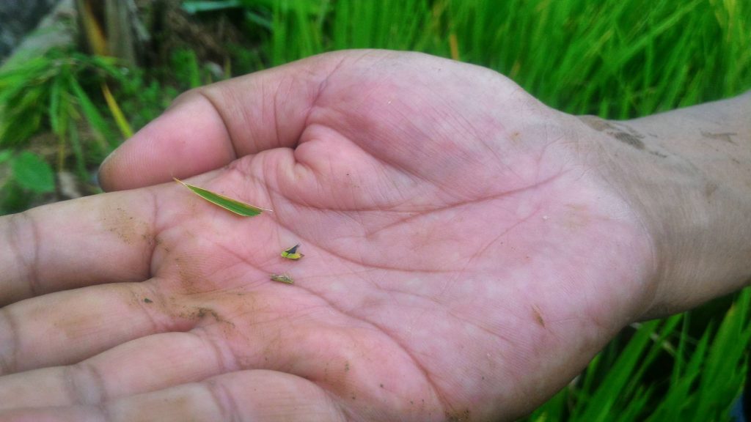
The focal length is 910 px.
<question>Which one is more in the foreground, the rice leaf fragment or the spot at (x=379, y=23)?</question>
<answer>Pretty sure it's the rice leaf fragment.</answer>
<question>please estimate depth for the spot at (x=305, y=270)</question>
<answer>7.7 inches from the camera.</answer>
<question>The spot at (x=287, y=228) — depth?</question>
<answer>Estimated at 8.0 inches.</answer>
